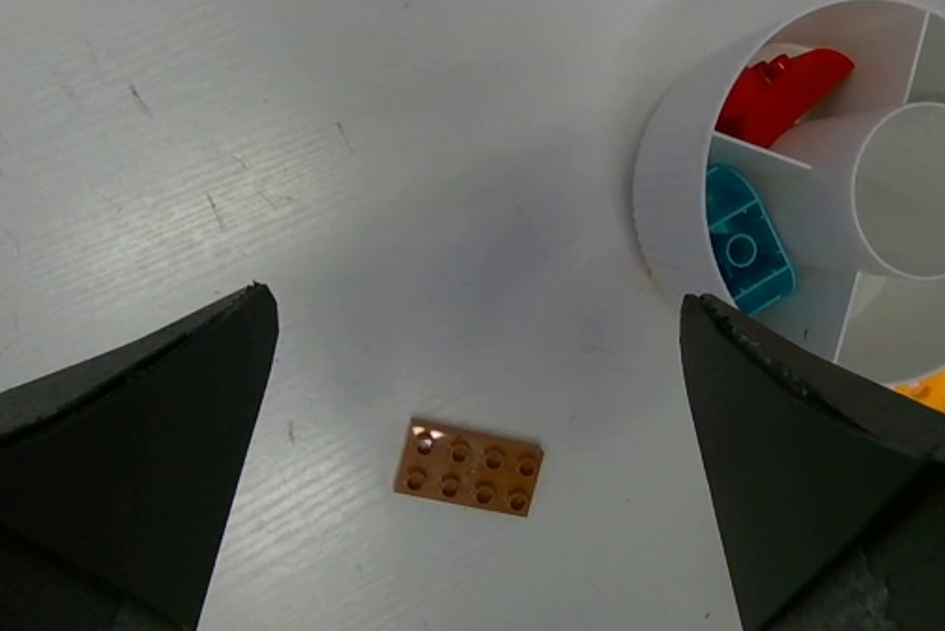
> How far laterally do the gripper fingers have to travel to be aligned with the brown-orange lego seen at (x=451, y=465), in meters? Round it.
left by 0.02
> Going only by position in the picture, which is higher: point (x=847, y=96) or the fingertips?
point (x=847, y=96)
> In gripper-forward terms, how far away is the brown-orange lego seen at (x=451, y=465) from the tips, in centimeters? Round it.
4
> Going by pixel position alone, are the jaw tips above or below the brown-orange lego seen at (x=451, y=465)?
above
